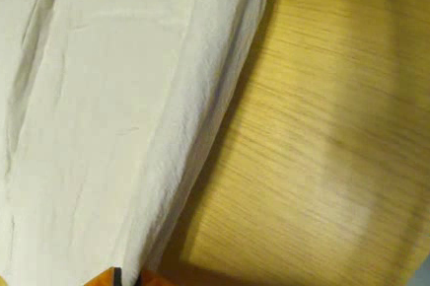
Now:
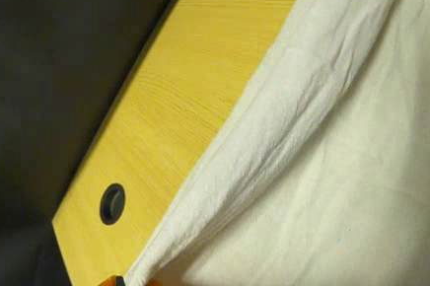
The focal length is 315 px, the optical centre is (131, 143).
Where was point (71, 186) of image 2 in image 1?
out of view
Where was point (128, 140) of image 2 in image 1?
out of view
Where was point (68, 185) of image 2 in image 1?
out of view
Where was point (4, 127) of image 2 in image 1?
out of view
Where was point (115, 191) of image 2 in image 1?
out of view
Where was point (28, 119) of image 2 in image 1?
out of view
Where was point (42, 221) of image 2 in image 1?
out of view
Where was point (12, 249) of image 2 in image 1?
out of view
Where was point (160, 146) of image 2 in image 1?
out of view
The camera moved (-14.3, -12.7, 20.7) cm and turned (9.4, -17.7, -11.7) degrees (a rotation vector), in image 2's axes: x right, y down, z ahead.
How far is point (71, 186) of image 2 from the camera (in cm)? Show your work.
Same point in image 1: out of view, so can't triangulate
Depth by eye ≈ 45.5 cm
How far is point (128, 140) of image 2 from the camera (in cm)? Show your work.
Same point in image 1: out of view, so can't triangulate
Depth by eye ≈ 37.5 cm
